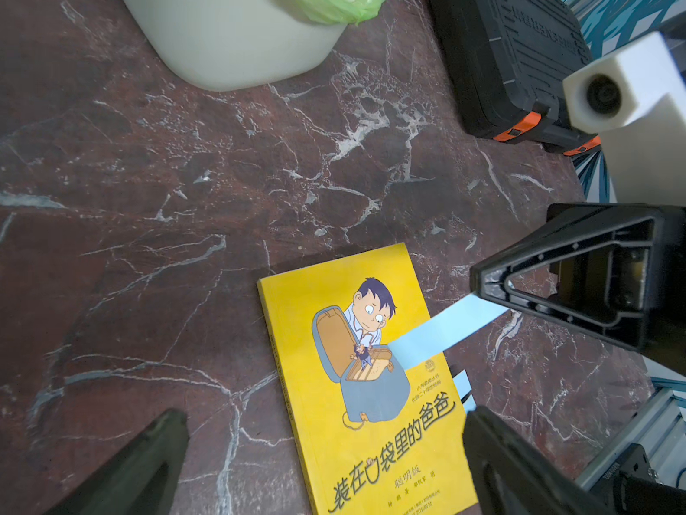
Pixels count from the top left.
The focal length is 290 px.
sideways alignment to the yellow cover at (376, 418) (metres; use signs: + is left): -0.041
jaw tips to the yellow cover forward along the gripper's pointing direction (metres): 0.089
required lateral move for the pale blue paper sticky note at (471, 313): right
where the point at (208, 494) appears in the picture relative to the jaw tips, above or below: below
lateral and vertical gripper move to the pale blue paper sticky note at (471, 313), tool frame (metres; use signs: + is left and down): (-0.091, 0.025)
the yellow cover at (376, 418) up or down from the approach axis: down
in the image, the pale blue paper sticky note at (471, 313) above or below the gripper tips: above
